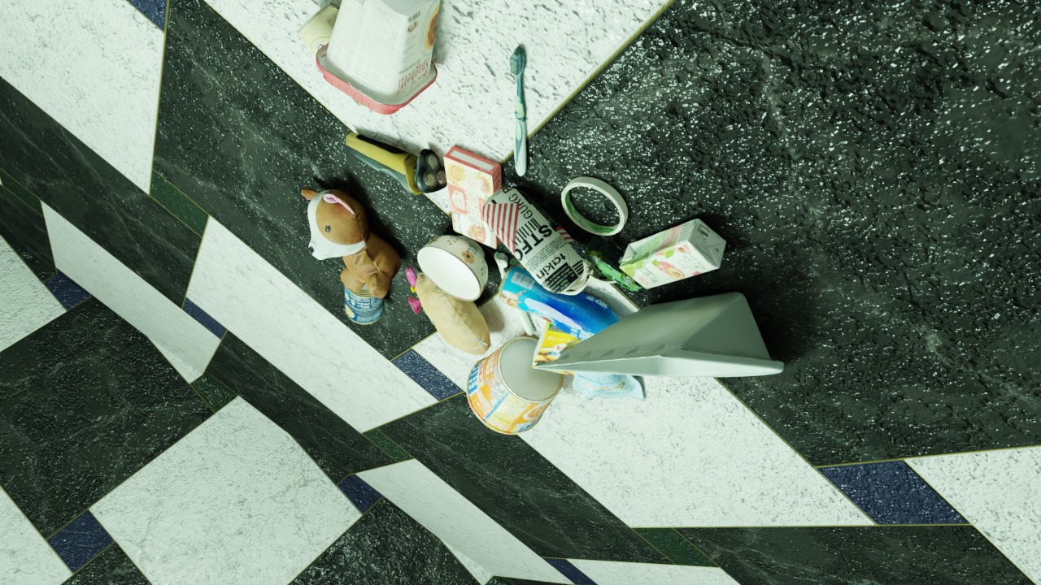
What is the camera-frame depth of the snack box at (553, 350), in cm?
116.9
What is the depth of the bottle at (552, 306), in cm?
107.8
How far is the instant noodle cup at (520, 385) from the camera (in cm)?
126.3
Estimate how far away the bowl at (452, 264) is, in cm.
114.2
